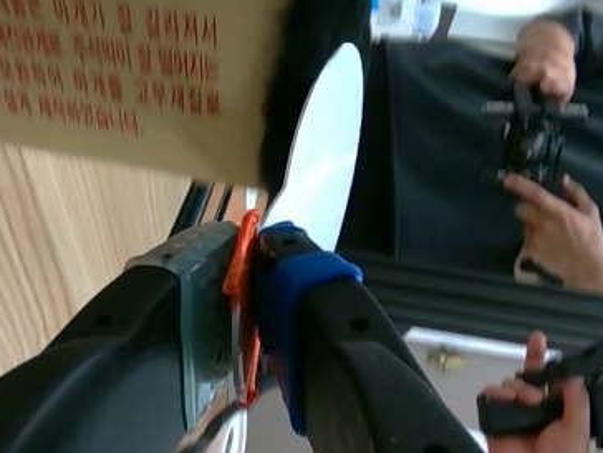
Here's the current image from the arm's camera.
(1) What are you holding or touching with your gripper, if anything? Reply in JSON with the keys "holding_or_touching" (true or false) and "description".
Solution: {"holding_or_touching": true, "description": "a thin white object with a rounded, blade-like end"}
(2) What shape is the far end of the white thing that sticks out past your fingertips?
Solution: Rounded, like a long oval
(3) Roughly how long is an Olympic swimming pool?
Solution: 50 metres
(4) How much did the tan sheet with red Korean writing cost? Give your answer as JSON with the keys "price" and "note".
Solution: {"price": null, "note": "I can't tell the price from a photo."}
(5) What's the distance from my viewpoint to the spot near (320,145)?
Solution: 6.1 inches.
